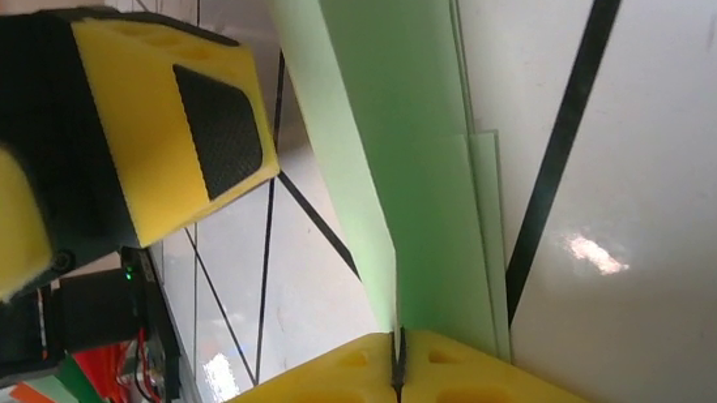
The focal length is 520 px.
Operator: My hand camera: how far up or down to the folded paper located at (x=363, y=88) from my aim? Reply in plain English.
Robot: Estimate: 4.7 centimetres up.
Operator: If the end effector travels 3.1 centimetres straight along where it's pointed, does it stop short of the folded paper located at (x=363, y=88)? Reply YES or NO.
Robot: NO
Operator: Where does the folded paper located at (x=363, y=88) sit laterally compared with the fingertips? Reply in plain English.
Robot: Maybe 0.6 centimetres to the left.
